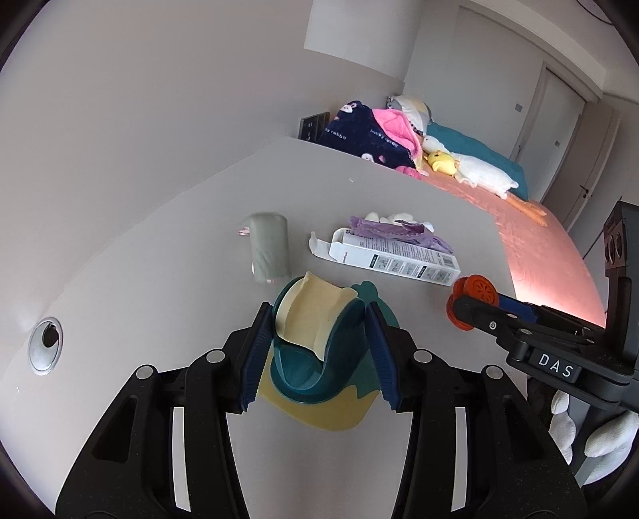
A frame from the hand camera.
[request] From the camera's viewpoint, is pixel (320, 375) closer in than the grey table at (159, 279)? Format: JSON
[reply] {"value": true}
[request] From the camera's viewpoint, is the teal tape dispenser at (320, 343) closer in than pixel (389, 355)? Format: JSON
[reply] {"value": false}
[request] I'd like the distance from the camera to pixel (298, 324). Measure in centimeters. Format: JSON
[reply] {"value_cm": 11.0}
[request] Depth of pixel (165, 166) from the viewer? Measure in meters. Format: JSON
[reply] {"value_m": 0.253}
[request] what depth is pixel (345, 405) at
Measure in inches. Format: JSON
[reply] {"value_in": 4.4}
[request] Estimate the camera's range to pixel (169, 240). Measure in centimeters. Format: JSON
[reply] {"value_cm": 23.8}
